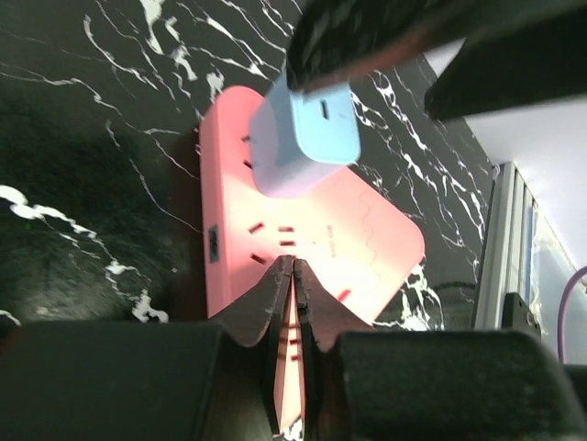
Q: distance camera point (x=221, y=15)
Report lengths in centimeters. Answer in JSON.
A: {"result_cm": 21.3}
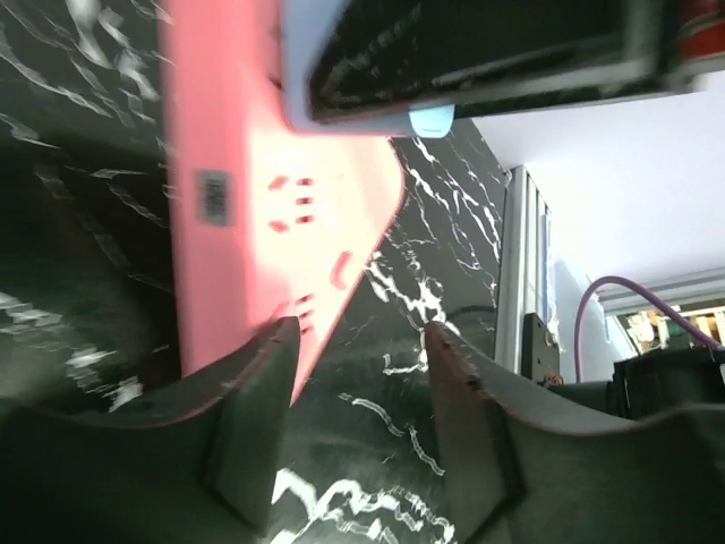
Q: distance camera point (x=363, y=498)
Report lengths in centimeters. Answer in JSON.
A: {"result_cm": 21.6}
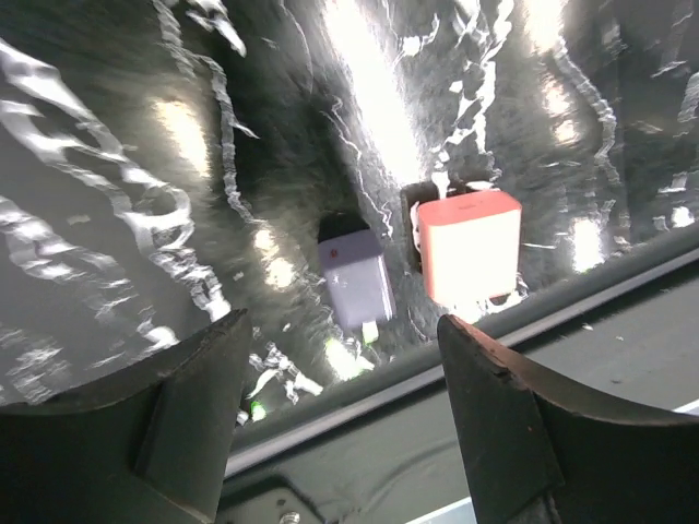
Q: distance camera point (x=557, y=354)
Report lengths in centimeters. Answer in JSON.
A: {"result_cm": 26.8}
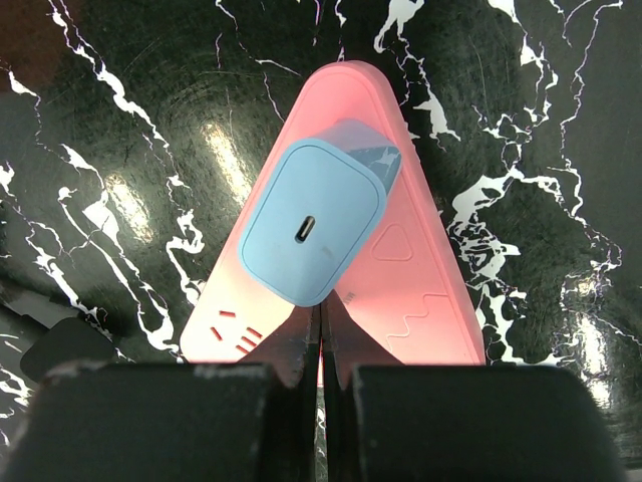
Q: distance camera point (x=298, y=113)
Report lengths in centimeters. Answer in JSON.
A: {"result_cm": 12.6}
